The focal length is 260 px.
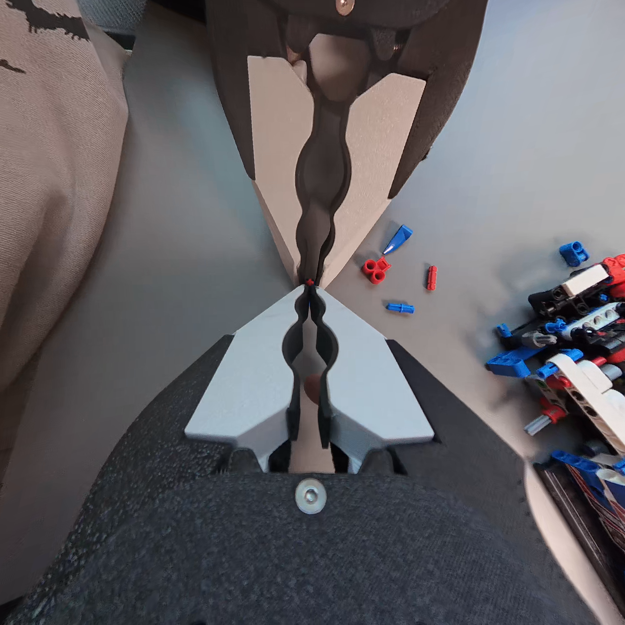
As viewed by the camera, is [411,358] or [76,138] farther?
[76,138]

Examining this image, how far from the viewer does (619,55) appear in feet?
0.643

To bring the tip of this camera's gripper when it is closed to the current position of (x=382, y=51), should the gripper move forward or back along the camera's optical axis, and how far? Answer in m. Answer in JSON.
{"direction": "back", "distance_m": 0.064}

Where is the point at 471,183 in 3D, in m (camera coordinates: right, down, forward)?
(0.108, -0.088, 0.178)

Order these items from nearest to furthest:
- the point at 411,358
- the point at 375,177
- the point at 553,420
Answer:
the point at 411,358, the point at 375,177, the point at 553,420

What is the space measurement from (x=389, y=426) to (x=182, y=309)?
0.459 feet

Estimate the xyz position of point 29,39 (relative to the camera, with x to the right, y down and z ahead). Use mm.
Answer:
(-140, -135, 129)

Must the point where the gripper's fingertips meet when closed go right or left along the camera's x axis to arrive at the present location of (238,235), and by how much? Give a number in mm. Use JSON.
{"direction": "left", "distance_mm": 47}

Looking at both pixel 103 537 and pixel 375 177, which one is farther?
pixel 375 177

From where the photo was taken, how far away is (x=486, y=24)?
19.5cm

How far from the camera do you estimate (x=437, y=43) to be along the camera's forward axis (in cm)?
8.7

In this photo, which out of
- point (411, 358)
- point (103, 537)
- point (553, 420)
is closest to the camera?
point (103, 537)

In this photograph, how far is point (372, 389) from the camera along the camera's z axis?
0.076m

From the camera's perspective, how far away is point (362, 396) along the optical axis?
0.074 metres

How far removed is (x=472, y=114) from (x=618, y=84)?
116mm

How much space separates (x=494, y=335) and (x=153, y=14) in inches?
12.56

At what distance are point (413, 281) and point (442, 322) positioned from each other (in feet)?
0.104

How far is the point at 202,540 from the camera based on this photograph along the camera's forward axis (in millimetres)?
44

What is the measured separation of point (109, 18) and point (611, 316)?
40.7 cm

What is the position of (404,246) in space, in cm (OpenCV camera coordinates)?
(6.0, -4.3, 17.1)

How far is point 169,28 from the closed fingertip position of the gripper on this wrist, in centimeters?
21.2

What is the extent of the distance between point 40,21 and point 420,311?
0.253 meters

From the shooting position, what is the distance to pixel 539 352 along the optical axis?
0.531ft

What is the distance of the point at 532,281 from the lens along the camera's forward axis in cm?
17.1

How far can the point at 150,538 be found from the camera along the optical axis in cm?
4.4

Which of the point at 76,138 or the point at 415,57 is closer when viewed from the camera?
the point at 415,57

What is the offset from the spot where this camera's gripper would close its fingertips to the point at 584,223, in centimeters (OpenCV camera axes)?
(18.4, -4.6, 2.5)
